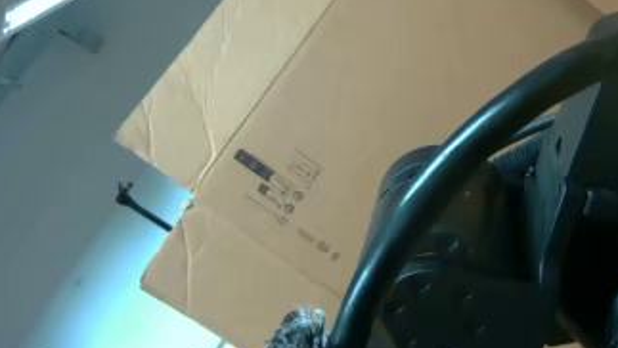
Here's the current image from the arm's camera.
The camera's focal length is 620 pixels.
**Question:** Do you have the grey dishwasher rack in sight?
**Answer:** no

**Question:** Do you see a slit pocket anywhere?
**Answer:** no

